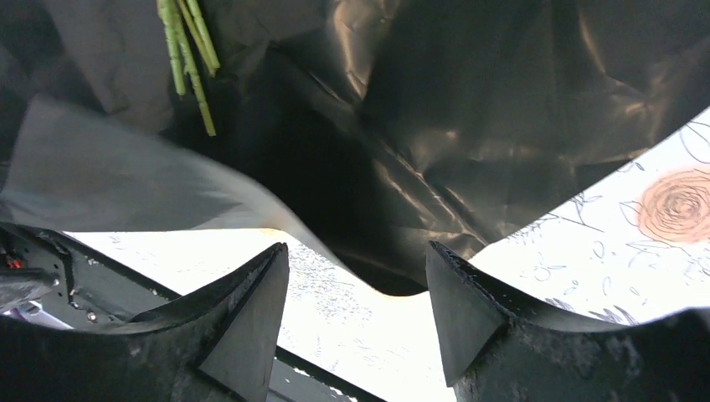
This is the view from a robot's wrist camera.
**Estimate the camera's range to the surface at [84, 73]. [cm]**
27.1 centimeters, roughly.

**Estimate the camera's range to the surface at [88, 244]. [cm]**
35.3 centimeters, roughly.

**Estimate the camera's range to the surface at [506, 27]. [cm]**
17.5 centimeters, roughly.

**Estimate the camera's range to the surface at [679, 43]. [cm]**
15.7 centimeters, roughly.

